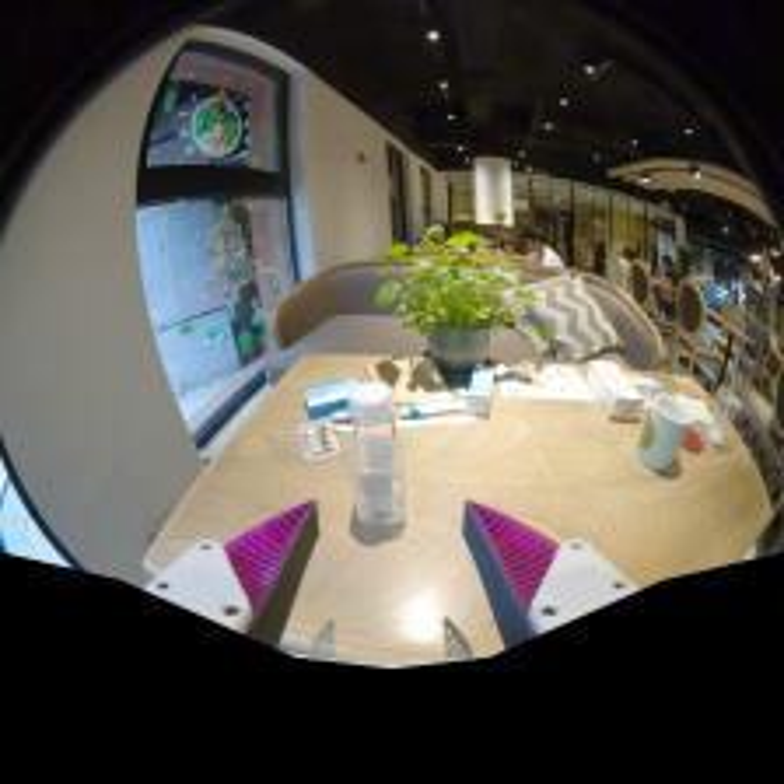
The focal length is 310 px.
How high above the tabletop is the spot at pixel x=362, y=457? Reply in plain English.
It's 107 mm up.
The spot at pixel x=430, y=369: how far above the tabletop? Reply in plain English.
It's 29 mm up.
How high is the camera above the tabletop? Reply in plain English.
The camera is at 300 mm.
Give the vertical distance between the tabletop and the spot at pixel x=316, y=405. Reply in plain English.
Its height is 25 mm.
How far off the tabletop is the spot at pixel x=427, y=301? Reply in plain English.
It's 160 mm up.
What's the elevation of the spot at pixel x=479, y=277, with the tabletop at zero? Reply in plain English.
Its height is 204 mm.
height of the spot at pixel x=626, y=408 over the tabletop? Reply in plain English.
It's 25 mm up.
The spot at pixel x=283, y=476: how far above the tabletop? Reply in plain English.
It's 0 mm up.
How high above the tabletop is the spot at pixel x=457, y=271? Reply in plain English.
It's 216 mm up.
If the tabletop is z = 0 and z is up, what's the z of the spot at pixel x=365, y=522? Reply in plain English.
Its height is 0 mm.
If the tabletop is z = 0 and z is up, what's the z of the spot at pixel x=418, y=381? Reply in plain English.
It's 19 mm up.
